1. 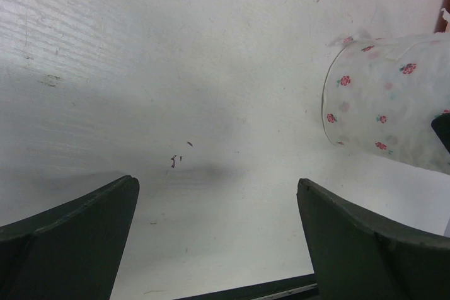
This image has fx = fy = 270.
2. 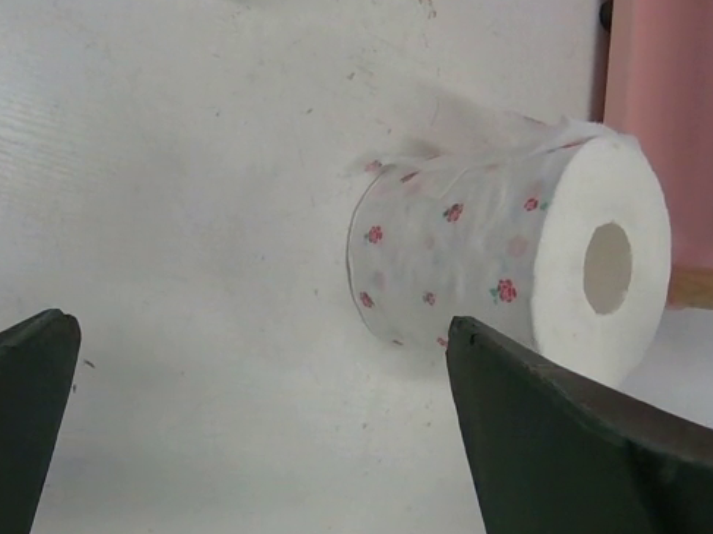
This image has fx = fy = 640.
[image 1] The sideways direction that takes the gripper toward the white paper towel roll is right.
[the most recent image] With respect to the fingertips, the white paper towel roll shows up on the right side of the frame.
